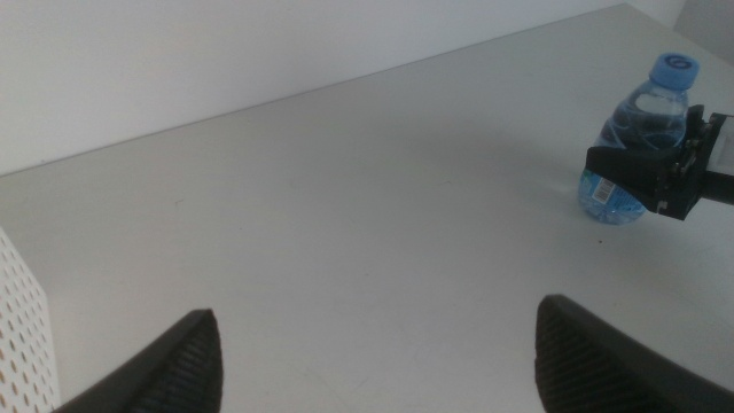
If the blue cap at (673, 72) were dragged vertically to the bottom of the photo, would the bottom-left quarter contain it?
no
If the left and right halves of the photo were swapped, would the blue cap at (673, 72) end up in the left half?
yes
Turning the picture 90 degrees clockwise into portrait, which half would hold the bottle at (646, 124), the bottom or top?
bottom
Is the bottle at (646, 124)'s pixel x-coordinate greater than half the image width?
yes
